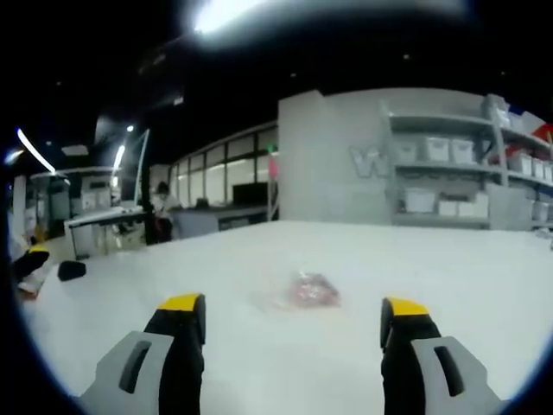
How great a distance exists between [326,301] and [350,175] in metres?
2.50

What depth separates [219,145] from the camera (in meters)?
4.32

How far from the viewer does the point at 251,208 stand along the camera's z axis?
2.54 m

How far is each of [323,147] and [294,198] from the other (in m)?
0.89

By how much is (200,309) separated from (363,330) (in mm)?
178

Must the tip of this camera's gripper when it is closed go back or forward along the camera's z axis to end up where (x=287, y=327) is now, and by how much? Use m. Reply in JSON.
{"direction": "forward", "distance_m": 0.062}

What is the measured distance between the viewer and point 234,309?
8.81 inches

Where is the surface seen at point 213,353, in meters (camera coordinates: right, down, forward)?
(-0.076, 0.140, 0.134)

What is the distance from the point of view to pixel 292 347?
0.15 metres

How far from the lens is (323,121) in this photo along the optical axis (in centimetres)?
249.2

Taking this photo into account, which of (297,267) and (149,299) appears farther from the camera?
(297,267)

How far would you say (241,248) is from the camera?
53.5 centimetres

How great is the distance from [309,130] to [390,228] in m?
2.23

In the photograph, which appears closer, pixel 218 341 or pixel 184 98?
pixel 218 341

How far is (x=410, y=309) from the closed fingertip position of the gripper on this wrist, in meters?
0.08

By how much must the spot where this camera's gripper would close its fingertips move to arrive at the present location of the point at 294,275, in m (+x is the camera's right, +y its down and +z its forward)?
(-0.001, 0.063, 0.216)

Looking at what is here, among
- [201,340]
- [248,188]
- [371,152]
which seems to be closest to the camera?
[201,340]

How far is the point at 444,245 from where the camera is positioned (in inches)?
17.58

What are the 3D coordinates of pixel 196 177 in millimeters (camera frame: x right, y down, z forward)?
(-2700, -1076, 4807)

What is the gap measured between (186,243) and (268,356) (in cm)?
55.2

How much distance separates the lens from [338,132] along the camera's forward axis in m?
2.50

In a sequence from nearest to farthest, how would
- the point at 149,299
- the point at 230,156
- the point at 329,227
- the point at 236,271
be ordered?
the point at 149,299, the point at 236,271, the point at 329,227, the point at 230,156

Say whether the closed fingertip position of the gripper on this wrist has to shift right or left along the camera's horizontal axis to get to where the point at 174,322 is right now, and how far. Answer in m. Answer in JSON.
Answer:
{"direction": "left", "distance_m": 0.066}

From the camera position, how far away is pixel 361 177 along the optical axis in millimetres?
2434

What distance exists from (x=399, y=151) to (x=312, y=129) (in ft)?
4.41

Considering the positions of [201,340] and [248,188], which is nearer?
[201,340]

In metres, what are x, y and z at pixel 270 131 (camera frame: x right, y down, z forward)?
(-0.378, -1.728, 3.554)
